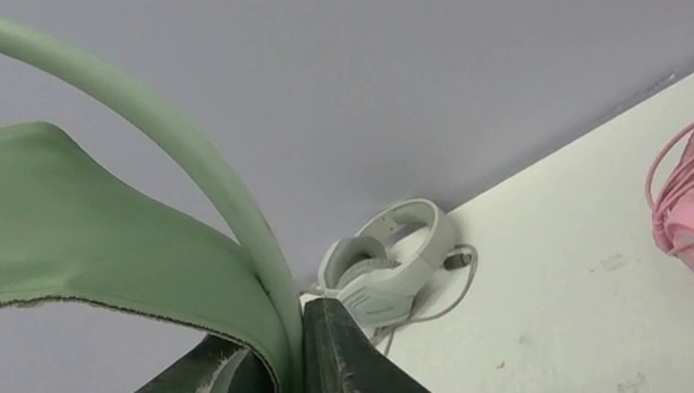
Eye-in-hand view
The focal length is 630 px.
Give me the direct distance from pixel column 477, row 272 to pixel column 126, row 237. Use cm. Tell me briefly.
About 74.0 cm apart.
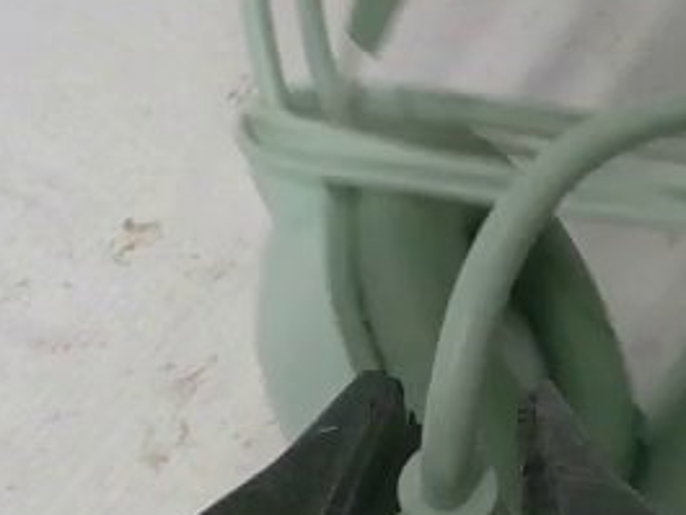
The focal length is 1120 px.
Give me the direct distance from pixel column 537, row 405 to pixel column 575, row 9. Use cm. Tell me briefly.
About 29.6 cm apart.
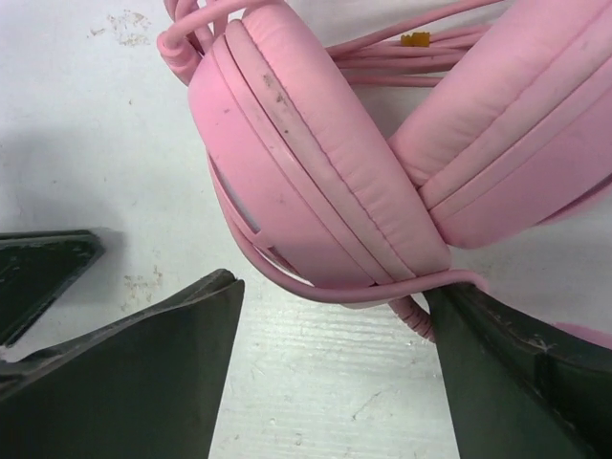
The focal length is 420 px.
Give me the direct distance from pixel column 596, row 50 to pixel column 604, row 208. Use cm. Tell me briefly.
About 10.9 cm apart.
